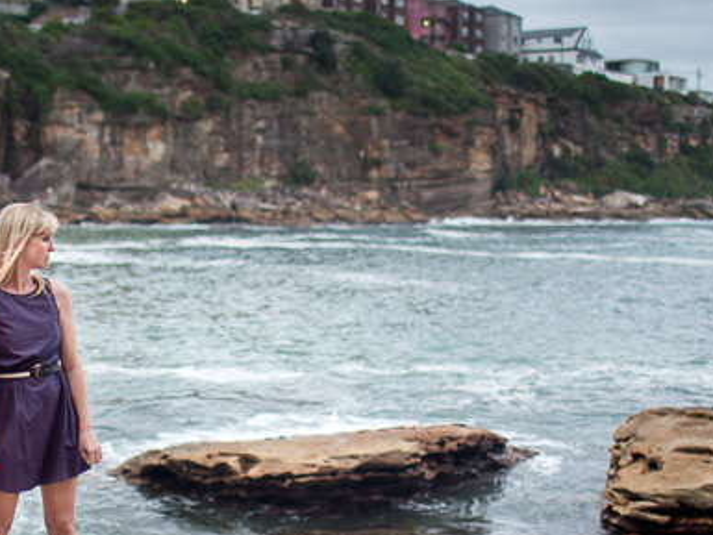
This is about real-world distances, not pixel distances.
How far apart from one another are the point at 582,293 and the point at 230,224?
37.9 meters

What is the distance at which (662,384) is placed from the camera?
541 inches

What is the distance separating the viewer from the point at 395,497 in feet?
26.7

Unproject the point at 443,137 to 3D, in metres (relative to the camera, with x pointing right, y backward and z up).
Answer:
(7.09, -78.00, 10.80)

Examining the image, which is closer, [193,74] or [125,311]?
[125,311]

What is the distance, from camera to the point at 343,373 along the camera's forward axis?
542 inches

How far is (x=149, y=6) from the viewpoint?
70.3 m

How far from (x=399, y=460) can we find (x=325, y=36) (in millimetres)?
69326

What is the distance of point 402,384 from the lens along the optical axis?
1310cm

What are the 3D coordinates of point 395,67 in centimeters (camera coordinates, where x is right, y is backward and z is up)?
(309, -7643, 1643)

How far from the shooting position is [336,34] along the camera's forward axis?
76960 mm

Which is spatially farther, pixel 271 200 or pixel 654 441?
pixel 271 200

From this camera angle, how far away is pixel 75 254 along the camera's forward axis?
35309 millimetres

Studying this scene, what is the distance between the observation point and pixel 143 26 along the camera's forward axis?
215 ft

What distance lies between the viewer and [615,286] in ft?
95.0

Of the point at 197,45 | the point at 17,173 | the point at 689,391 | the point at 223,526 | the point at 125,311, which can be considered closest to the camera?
the point at 223,526

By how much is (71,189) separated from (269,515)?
2117 inches

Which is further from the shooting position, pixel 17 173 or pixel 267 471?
pixel 17 173

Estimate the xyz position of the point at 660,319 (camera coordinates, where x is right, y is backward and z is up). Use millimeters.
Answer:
(6597, -21321, -1124)

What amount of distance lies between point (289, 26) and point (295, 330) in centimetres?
6059

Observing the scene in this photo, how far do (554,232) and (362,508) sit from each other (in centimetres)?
5852

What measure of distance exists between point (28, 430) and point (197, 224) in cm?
5677

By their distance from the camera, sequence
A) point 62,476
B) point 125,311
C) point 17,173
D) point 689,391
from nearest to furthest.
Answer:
point 62,476 < point 689,391 < point 125,311 < point 17,173
